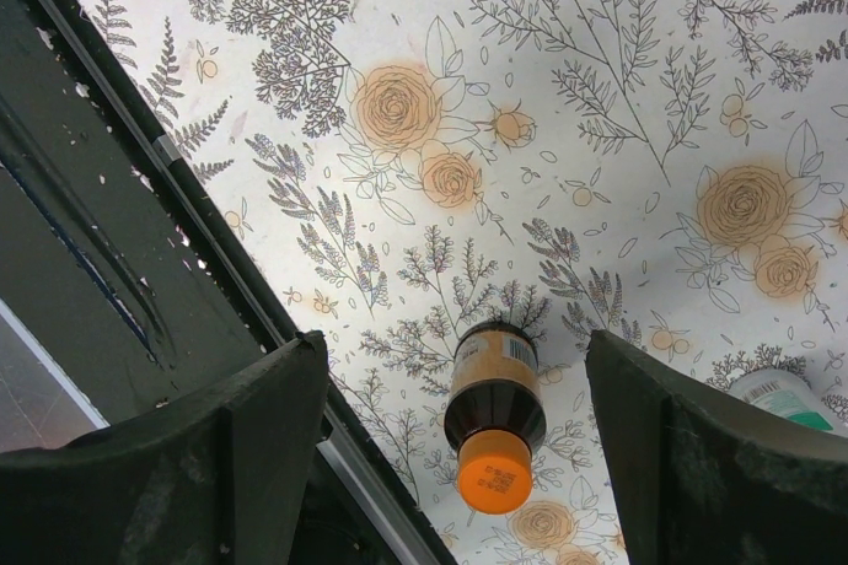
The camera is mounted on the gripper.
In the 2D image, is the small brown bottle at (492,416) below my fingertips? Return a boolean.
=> True.
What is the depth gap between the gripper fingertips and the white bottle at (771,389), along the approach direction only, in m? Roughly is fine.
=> About 0.04 meters.
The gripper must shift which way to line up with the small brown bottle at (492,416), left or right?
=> Right.
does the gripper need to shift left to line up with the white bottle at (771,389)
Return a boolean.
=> False
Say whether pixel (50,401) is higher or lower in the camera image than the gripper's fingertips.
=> Lower.
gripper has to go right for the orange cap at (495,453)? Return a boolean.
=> True
